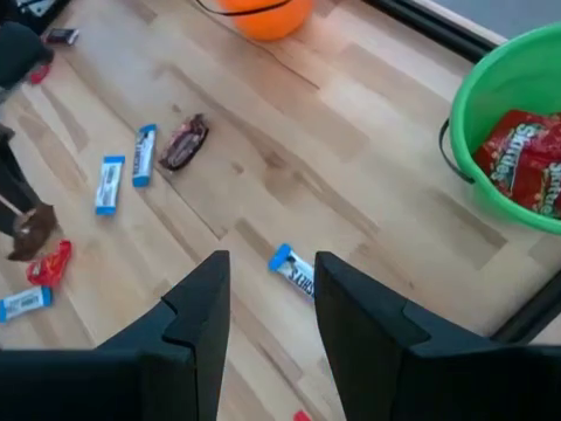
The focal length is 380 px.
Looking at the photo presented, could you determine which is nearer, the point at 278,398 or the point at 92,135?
the point at 278,398

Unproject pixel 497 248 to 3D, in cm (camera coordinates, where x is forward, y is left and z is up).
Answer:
(40.6, -21.9, -3.9)

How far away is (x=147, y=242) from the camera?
1.678 feet

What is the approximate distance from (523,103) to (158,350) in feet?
1.431

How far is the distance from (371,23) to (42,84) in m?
0.589

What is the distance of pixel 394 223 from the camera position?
1.440 ft

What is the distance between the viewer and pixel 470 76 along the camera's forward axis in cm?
33.1

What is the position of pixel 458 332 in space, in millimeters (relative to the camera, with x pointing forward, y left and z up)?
(67, -30, -21)

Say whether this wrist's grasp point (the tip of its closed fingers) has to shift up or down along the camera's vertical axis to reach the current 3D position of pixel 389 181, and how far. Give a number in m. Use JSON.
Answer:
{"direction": "up", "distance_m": 0.051}

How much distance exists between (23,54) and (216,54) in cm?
38.9

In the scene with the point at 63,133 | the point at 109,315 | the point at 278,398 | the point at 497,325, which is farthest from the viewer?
the point at 63,133

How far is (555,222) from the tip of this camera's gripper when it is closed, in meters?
0.270

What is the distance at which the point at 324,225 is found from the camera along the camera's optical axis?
1.503 feet

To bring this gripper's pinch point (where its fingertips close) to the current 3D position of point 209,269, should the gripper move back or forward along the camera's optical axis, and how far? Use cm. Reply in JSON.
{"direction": "back", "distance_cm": 2.0}

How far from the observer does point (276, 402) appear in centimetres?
41.4

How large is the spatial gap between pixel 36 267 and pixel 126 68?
1.161ft

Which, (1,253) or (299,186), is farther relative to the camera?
(1,253)

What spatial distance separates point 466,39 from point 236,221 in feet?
1.165

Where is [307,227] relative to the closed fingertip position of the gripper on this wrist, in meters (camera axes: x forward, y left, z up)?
(0.352, -0.031, -0.002)

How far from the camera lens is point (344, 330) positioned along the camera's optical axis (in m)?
0.085

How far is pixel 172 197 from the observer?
0.523m

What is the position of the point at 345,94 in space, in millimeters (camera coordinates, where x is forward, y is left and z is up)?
(502, -82, 151)

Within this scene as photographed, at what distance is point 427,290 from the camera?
1.346 ft

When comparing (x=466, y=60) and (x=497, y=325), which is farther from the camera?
(x=466, y=60)

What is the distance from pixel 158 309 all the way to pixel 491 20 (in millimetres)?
553

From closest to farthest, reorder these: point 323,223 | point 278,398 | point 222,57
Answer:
1. point 278,398
2. point 323,223
3. point 222,57

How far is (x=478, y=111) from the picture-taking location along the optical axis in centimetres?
37.9
